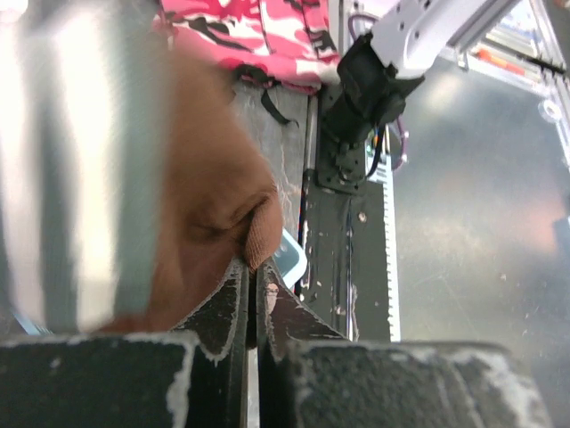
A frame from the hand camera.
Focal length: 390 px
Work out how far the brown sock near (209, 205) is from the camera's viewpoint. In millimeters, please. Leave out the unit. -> 143
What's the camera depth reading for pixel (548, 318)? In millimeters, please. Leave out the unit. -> 552
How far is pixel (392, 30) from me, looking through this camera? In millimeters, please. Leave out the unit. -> 396
